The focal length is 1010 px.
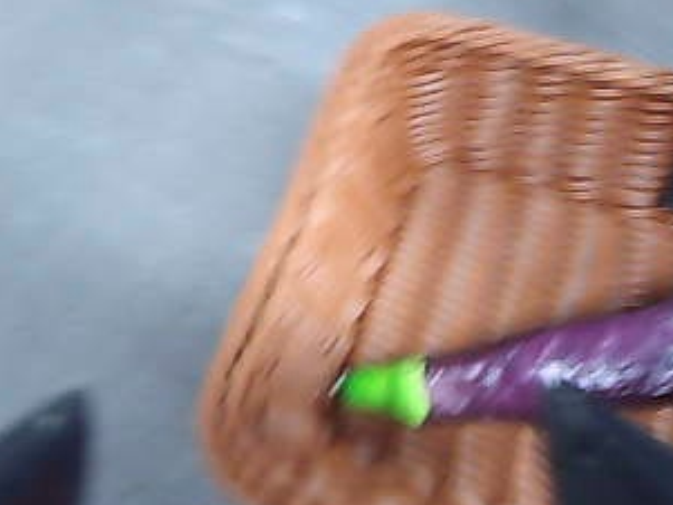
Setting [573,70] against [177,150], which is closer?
[573,70]

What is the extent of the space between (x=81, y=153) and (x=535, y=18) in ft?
0.979

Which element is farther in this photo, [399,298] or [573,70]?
[399,298]

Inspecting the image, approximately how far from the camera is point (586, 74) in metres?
0.408

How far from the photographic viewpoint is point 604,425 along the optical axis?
0.097 m

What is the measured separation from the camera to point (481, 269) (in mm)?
468

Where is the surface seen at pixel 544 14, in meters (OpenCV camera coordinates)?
(0.128, -0.147, 0.621)

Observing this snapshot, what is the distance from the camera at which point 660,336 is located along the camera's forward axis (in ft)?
1.310

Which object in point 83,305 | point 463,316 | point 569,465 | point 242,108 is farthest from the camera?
point 242,108

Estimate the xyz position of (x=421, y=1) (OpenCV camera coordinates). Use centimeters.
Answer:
(5.5, -16.2, 64.9)

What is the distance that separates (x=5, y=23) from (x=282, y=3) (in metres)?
0.207

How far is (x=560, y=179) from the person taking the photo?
470 millimetres

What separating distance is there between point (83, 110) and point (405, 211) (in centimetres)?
27.3

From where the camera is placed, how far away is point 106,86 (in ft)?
2.207

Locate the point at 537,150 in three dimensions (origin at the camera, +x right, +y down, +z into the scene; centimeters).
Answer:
(9.1, -4.6, 45.9)

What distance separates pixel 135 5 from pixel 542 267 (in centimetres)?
38.2

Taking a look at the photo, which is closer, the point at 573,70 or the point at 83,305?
the point at 573,70

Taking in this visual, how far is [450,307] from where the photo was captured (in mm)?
461

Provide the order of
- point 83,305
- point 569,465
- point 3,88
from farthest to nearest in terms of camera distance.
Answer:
point 3,88 → point 83,305 → point 569,465

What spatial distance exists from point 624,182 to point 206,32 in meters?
0.336

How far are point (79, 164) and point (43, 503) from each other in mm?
574

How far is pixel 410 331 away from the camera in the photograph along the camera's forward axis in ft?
1.505

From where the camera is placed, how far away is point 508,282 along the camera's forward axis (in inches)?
18.15
